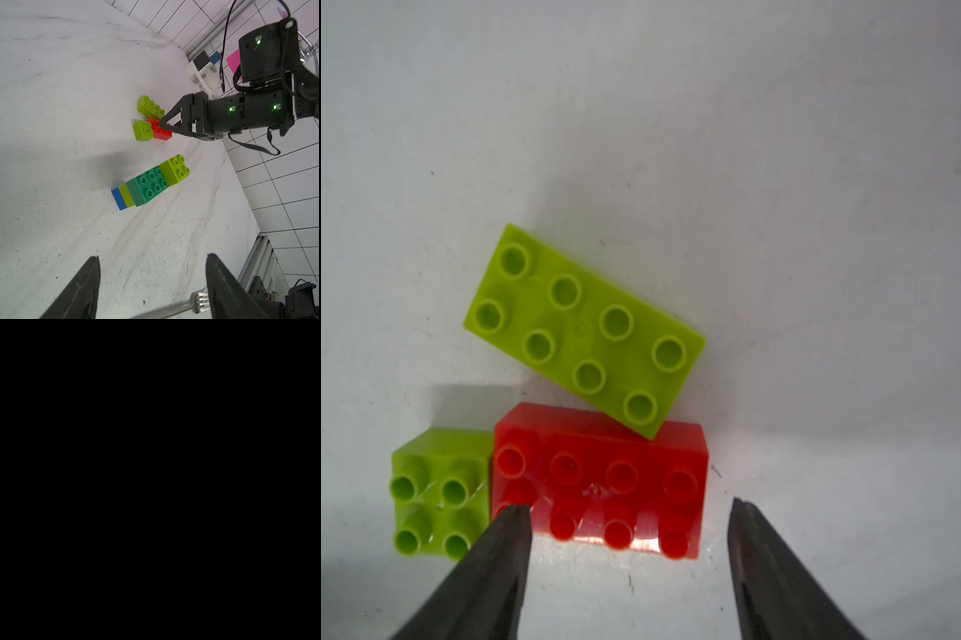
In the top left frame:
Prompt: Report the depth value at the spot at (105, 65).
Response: 0.353 m

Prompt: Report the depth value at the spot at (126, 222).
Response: 0.267 m

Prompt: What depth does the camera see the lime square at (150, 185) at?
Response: 0.230 m

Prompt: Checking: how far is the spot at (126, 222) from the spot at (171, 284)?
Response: 0.126 m

